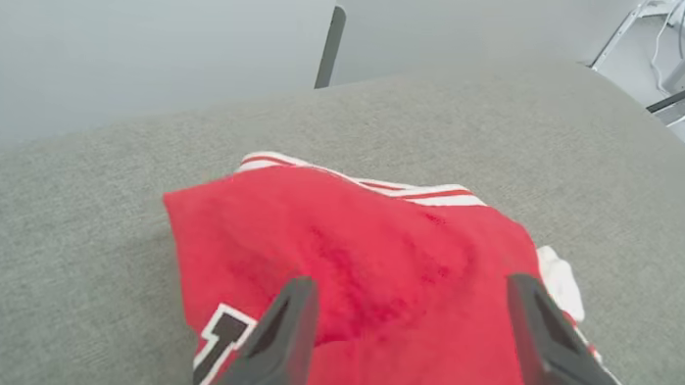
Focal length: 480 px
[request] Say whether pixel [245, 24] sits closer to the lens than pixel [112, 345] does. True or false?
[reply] false
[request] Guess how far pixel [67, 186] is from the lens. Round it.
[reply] around 10 in
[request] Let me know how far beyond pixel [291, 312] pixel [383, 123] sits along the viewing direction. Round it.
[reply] around 11 in
